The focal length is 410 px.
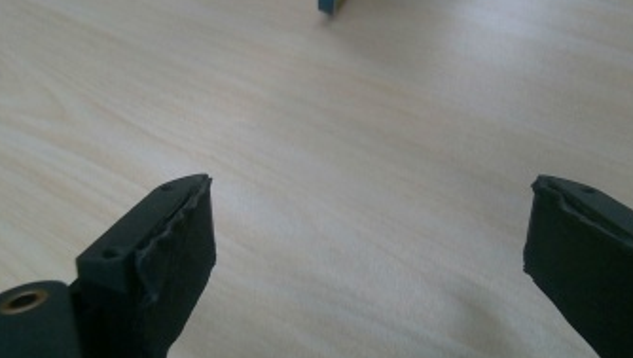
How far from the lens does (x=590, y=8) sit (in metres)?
0.182

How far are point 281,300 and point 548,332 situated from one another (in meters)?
0.077

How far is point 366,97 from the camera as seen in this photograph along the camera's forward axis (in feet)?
0.544

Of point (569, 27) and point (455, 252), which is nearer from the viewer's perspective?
point (455, 252)

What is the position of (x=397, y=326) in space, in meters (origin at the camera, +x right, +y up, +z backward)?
(0.023, -0.042, -0.119)

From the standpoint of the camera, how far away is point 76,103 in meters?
0.178

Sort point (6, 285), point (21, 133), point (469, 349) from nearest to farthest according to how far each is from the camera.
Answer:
point (469, 349), point (6, 285), point (21, 133)

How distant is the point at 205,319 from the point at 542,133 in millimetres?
133

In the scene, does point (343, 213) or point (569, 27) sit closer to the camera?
point (343, 213)

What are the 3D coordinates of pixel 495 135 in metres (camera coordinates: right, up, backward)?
(0.067, 0.016, -0.151)

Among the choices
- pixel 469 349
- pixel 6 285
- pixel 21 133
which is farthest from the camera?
pixel 21 133

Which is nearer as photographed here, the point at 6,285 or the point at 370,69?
the point at 6,285

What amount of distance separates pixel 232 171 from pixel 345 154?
0.042 metres

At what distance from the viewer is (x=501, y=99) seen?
15.9cm

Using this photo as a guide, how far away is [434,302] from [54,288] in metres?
0.096

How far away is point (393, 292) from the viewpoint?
0.124 metres

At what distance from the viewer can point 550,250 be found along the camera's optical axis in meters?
0.083

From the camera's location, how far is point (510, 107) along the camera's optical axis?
0.157 metres

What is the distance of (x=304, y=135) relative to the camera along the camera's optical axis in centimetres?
15.8

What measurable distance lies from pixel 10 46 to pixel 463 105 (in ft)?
0.701

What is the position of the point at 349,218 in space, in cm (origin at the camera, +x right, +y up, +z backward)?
(1.1, -1.3, -13.8)

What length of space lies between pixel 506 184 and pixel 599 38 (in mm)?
91

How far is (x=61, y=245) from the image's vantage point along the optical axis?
0.142 m
